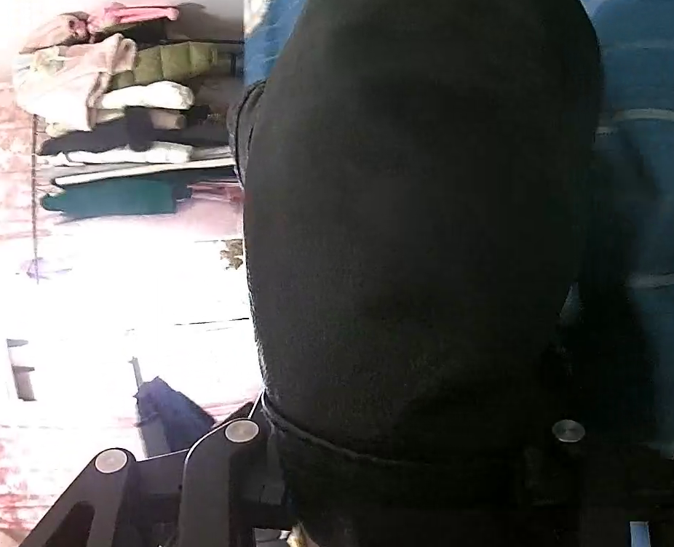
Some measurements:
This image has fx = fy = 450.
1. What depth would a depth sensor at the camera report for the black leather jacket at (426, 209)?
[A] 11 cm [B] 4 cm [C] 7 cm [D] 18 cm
C
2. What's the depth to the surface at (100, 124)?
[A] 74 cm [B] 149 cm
B
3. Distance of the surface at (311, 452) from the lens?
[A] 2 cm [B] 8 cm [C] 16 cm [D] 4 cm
B
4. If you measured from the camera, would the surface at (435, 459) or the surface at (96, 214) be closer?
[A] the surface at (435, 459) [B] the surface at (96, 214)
A
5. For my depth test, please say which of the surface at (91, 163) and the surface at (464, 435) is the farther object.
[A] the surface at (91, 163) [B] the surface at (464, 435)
A
